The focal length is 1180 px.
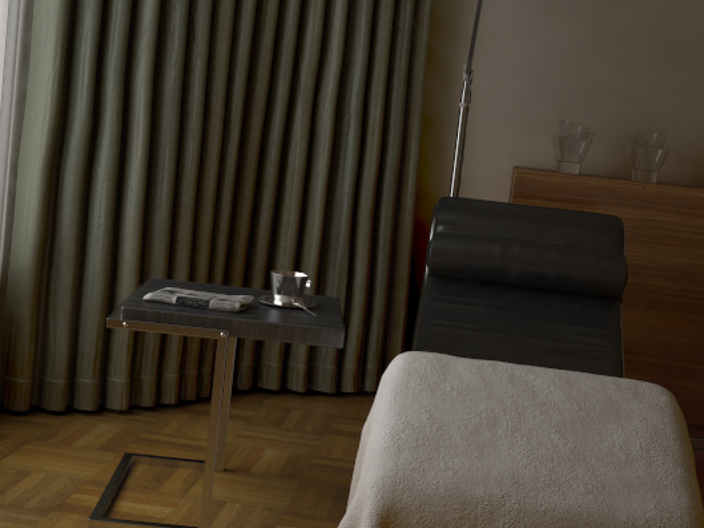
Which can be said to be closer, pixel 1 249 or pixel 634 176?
pixel 1 249

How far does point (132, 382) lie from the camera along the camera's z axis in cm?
376

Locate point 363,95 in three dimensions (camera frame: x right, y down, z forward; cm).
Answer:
(4, -60, 416)

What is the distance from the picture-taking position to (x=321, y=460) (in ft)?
11.4

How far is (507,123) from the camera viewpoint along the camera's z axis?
452 cm

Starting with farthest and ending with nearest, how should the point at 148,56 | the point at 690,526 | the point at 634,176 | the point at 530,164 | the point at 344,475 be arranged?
the point at 530,164 → the point at 634,176 → the point at 148,56 → the point at 344,475 → the point at 690,526

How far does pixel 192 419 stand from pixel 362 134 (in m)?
1.21

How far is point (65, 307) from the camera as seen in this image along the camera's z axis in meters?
3.58

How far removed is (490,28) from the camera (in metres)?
4.49

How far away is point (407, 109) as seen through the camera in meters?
4.32

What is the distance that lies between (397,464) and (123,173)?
179 cm

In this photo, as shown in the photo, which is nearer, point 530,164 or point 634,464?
point 634,464

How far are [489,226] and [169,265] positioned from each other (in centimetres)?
104

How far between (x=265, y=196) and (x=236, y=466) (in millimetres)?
1090

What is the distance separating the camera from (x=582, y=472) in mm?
2183

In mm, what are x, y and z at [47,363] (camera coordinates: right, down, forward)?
(-936, 306, 3593)

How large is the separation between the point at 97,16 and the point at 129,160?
0.45 m

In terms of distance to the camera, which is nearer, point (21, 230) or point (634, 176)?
point (21, 230)

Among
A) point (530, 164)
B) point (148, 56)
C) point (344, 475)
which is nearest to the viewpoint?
point (344, 475)

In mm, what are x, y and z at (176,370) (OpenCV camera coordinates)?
(-573, 346, 3827)

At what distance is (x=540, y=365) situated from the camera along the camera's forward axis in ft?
10.5

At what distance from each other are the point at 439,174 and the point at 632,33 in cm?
90

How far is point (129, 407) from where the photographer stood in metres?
3.81
